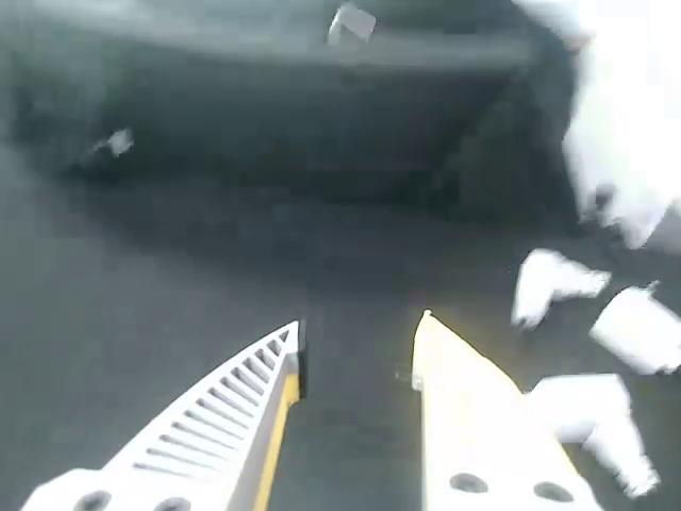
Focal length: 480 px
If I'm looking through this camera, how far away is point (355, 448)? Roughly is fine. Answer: Roughly 27cm
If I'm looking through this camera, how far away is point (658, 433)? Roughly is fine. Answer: Roughly 29cm
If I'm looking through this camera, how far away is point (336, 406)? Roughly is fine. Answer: Roughly 28cm
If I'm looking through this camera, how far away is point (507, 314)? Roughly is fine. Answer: Roughly 36cm
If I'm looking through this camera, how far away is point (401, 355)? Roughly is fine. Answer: Roughly 32cm
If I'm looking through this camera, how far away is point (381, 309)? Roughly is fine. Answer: Roughly 35cm
